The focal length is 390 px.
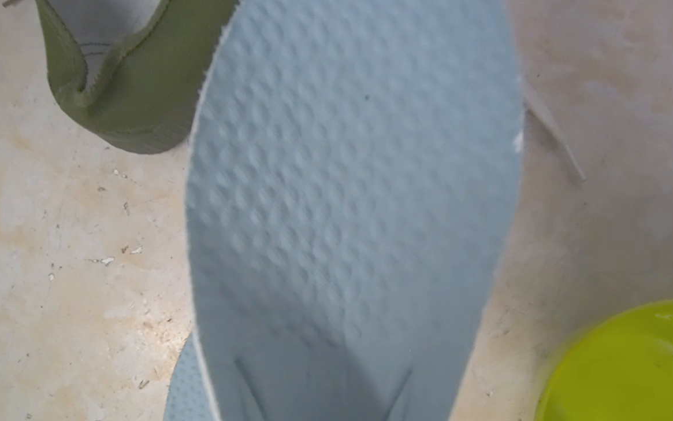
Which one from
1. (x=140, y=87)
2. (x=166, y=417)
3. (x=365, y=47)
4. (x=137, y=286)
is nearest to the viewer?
(x=365, y=47)

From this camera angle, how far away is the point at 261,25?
0.075 m

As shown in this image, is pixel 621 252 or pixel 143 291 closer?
pixel 621 252

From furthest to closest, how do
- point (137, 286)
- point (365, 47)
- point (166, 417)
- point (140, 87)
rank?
point (137, 286) > point (166, 417) > point (140, 87) > point (365, 47)

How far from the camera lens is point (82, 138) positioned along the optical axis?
254 mm

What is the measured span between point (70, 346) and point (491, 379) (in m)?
0.262

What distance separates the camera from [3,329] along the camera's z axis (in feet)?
0.834

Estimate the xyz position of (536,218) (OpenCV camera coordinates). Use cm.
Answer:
(10.5, 0.6, 20.6)

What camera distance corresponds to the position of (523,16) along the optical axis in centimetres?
21.7

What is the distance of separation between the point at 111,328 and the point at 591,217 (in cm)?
28.6

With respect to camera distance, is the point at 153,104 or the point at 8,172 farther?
the point at 8,172

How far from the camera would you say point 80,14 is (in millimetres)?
198

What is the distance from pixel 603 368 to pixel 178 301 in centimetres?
23.8

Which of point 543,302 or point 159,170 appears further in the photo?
point 159,170

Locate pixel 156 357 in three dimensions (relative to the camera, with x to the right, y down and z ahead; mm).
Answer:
(-113, 87, 234)

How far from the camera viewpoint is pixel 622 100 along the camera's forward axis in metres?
0.205

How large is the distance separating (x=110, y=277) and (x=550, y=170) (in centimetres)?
26.5

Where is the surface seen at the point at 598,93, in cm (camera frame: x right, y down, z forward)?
(13.3, -5.4, 20.7)

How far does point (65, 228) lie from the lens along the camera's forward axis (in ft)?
0.827

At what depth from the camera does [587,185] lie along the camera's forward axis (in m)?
0.204

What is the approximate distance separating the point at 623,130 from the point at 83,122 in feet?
0.877

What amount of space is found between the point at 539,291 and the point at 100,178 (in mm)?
268

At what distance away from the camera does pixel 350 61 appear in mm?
76
